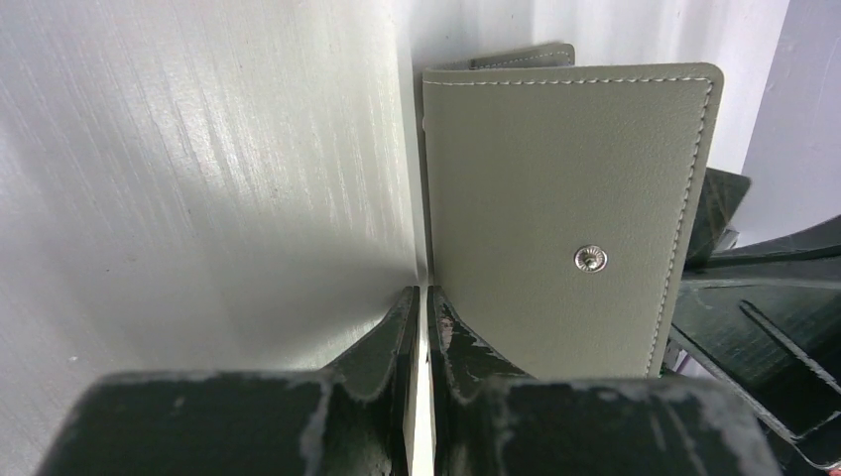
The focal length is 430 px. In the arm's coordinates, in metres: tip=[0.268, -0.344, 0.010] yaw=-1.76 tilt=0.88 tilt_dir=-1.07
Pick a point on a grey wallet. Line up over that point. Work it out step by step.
Grey wallet: pixel (567, 146)
Going straight down, the gripper lands at: (416, 290)
Offset right in the image: about 0.014 m
Offset up in the image: about 0.054 m
Image right, in the arm's axes = (cos(yaw), sin(yaw)) = (cos(-1.76), sin(-1.76)) = (-0.188, -0.982)
Image up, in the arm's axes = (-sin(yaw), cos(yaw)) = (0.982, -0.188)
Move = offset right * image right + offset up * image up = 0.014 * (-0.188, -0.982) + 0.054 * (0.982, -0.188) = (0.050, -0.024) m
New position = tip + move = (0.268, -0.344) + (0.050, -0.024) = (0.318, -0.368) m
Distance to move = sqrt(0.050^2 + (-0.024)^2) = 0.055 m
Lined up before moving (within 0.02 m)? 0.055 >= 0.02, so no
